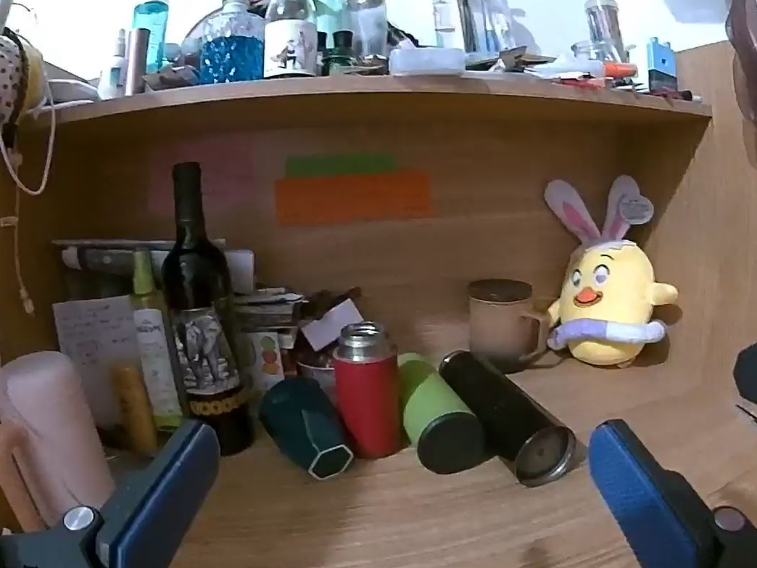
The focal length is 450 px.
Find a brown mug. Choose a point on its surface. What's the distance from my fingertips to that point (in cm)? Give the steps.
Where the fingertips would meet: pixel (404, 415), depth: about 13.1 cm
Brown mug: pixel (501, 326), depth: about 58.2 cm
Ahead = object depth - fingertip depth = 58.2 - 13.1 = 45.1 cm
Right of the fingertips: about 12.8 cm
Down from the fingertips: about 0.0 cm
Total distance = sqrt(ahead^2 + right^2 + down^2) = sqrt(45.1^2 + 12.8^2 + 0.0^2) = 46.9 cm
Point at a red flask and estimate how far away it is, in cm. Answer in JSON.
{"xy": [365, 391], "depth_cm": 40.6}
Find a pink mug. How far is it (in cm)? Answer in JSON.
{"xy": [54, 438], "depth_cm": 24.5}
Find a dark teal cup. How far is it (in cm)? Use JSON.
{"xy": [307, 427], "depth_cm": 39.1}
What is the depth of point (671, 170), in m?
0.530
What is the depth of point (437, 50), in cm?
33.5
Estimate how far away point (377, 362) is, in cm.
40.3
